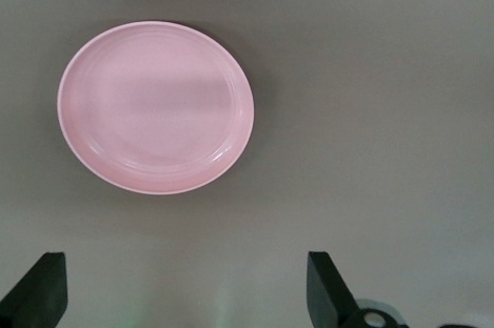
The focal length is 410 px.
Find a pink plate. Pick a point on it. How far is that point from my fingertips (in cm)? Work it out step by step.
Where the fingertips would meet: pixel (188, 260), depth ≈ 16.4 cm
Pink plate: pixel (155, 99), depth ≈ 43.8 cm
Ahead = object depth - fingertip depth = 43.8 - 16.4 = 27.4 cm
Right of the fingertips ≈ -5.2 cm
Down from the fingertips ≈ -7.0 cm
Straight-line distance = sqrt(ahead^2 + right^2 + down^2) = sqrt(27.4^2 + (-5.2)^2 + (-7.0)^2) = 28.8 cm
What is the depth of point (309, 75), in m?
0.44
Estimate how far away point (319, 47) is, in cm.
42.2
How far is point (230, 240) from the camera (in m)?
0.54
